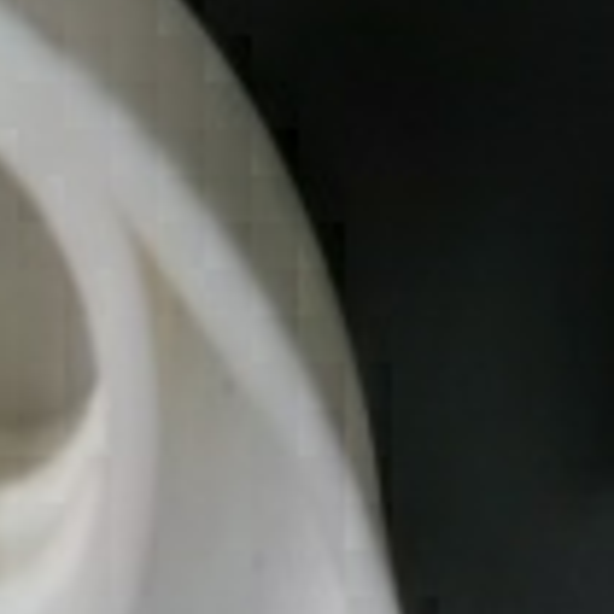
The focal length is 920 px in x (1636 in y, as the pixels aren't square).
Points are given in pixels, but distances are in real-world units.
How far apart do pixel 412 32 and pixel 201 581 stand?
1.46 inches

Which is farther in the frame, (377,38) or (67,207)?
(377,38)

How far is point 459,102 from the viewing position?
0.09 m

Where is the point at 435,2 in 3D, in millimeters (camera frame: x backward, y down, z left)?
(-89, -17, -13)

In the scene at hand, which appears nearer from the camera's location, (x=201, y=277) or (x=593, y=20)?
(x=201, y=277)

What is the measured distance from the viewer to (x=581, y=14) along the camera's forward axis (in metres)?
0.09

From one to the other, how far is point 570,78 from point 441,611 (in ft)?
0.12

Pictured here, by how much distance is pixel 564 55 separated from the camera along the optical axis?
3.58 inches

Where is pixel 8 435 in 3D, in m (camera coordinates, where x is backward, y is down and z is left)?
(-0.091, 0.007, 0.029)

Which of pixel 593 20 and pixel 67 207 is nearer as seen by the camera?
pixel 67 207

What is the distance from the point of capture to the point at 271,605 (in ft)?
0.30

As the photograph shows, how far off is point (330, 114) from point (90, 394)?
2.8cm

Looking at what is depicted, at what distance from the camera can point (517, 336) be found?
0.10m

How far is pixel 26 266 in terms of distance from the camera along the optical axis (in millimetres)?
88

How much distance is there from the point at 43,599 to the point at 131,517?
12mm

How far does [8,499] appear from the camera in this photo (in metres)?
0.09

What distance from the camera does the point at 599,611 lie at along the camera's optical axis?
0.10 meters

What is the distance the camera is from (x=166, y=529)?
0.09 m

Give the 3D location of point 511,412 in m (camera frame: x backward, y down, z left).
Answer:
(-0.098, 0.006, -0.022)
